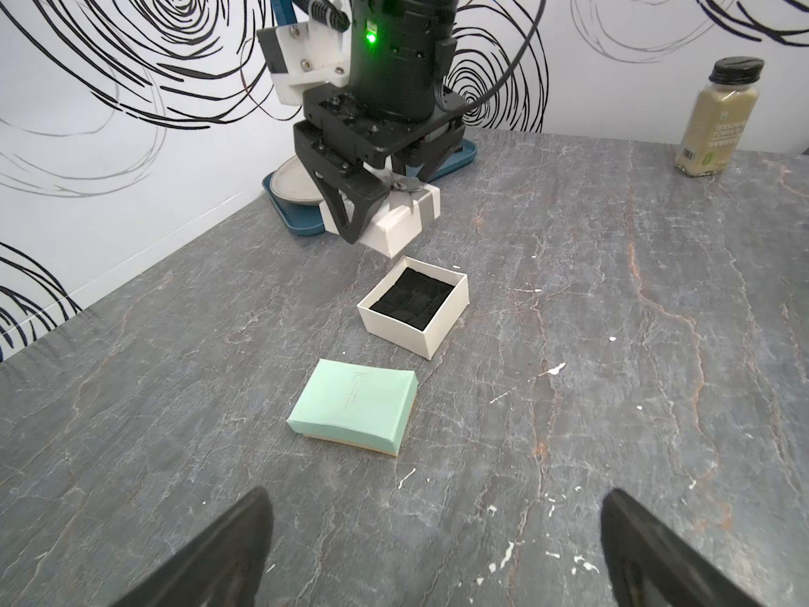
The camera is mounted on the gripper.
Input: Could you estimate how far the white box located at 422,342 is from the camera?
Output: 28.2 cm
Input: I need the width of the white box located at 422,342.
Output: 7.7 cm
